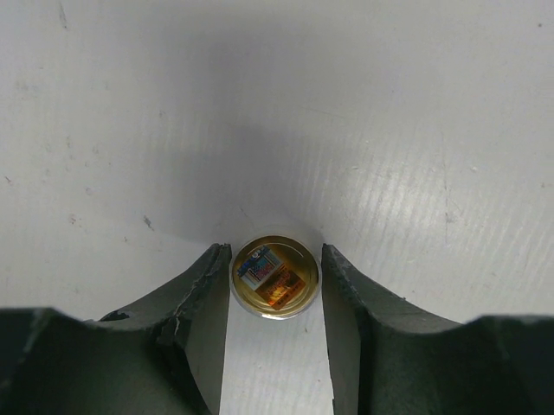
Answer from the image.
Prompt: Can you tell how far the round gold lid at (275, 277) is from the camera?
Response: 137 millimeters

Prompt: Can you tell how far the surface at (475, 47) is from the camera?
Response: 136 millimeters

Prompt: Can you tell how far the surface at (519, 200) is from the camera?
Response: 146 millimeters

Prompt: Can you tell how far the surface at (75, 91) is from the camera?
Response: 145 millimeters

Prompt: Can you tell how far the surface at (176, 59) is from the camera?
Response: 141 millimeters

